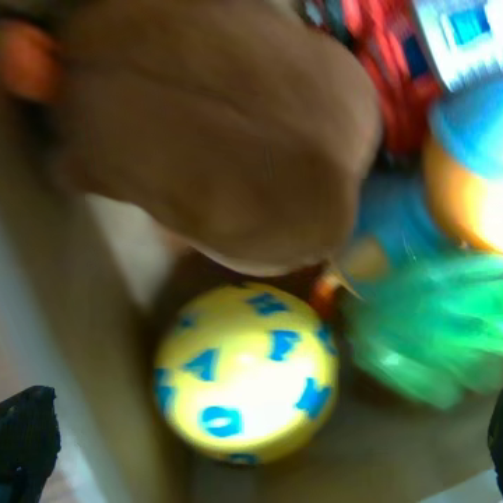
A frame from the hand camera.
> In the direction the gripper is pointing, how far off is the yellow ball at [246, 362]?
1.8 inches
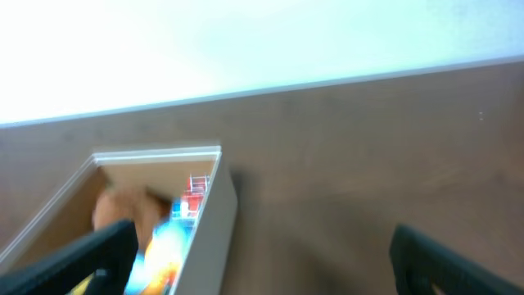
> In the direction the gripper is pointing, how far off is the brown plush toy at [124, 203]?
6.8 inches
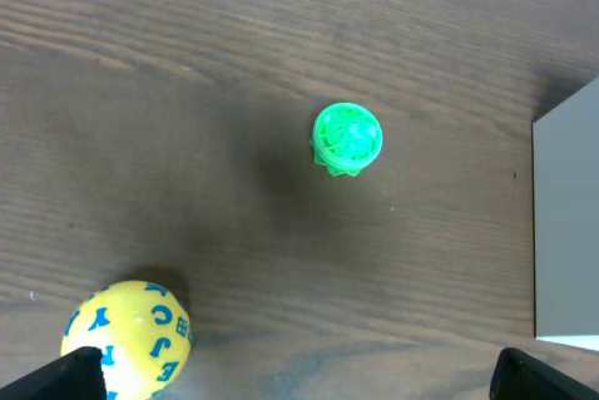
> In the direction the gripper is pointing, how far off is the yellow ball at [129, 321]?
3.5 inches
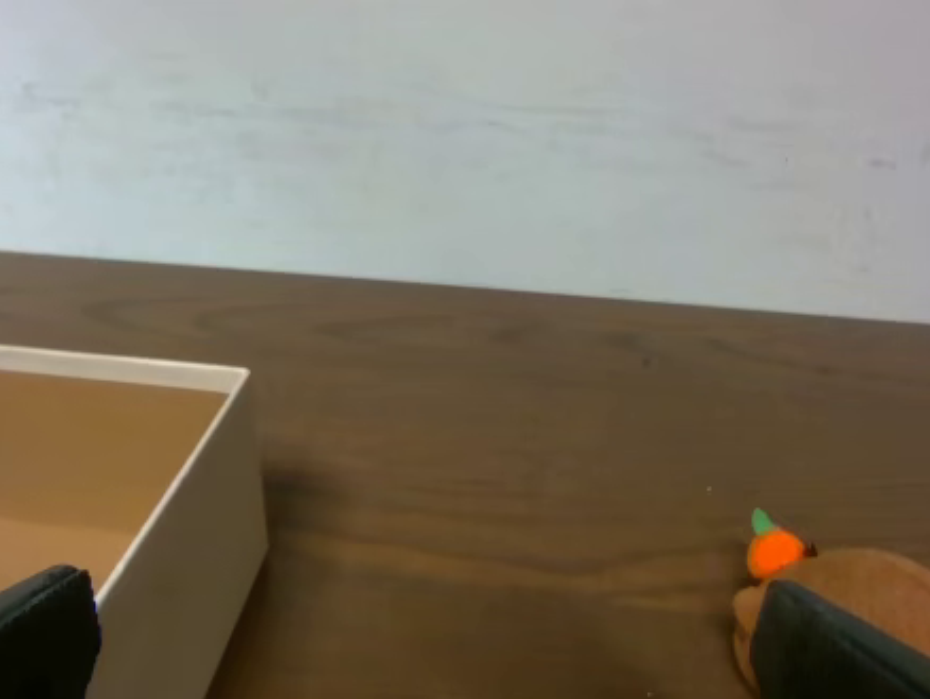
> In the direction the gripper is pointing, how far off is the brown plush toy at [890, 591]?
4.6 inches
